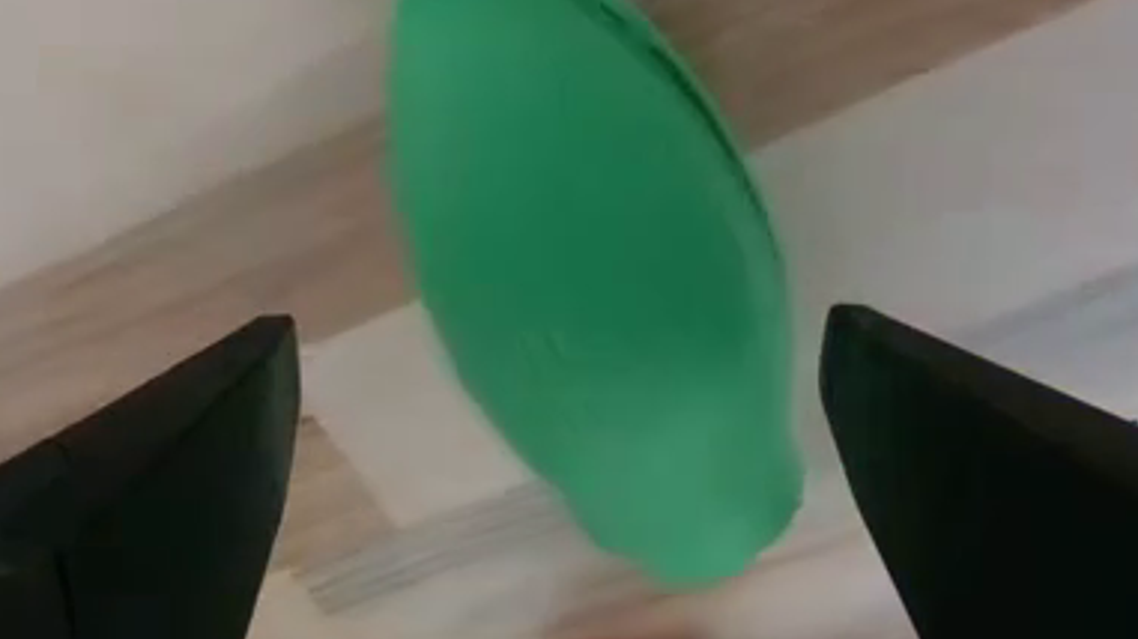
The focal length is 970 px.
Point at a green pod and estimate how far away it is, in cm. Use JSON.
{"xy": [583, 332], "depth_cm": 11.7}
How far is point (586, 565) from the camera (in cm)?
18.9
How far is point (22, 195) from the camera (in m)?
0.165
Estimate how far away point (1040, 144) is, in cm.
14.1
